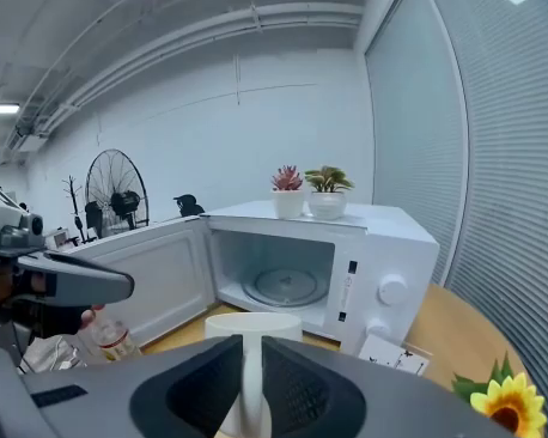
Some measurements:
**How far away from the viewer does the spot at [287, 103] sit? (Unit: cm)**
About 185 centimetres

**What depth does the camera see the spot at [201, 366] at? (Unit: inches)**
About 2 inches

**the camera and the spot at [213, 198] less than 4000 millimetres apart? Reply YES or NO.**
YES

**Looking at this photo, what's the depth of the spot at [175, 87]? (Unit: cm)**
About 195 centimetres

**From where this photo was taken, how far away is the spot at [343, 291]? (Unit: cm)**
About 28 centimetres

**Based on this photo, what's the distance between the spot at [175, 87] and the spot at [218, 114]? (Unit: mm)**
About 798 millimetres

